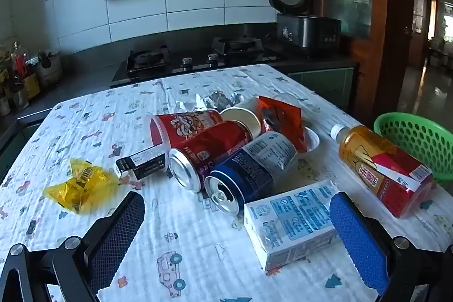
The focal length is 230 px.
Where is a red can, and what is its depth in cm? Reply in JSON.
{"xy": [193, 159], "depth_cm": 26.7}
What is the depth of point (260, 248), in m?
0.190
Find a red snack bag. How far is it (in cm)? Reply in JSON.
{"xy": [282, 118], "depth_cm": 37.9}
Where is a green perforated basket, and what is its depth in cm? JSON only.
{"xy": [418, 136], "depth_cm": 49.8}
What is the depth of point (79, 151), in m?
0.385
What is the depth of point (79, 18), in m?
0.923
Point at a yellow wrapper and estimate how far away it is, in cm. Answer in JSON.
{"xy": [91, 185], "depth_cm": 27.9}
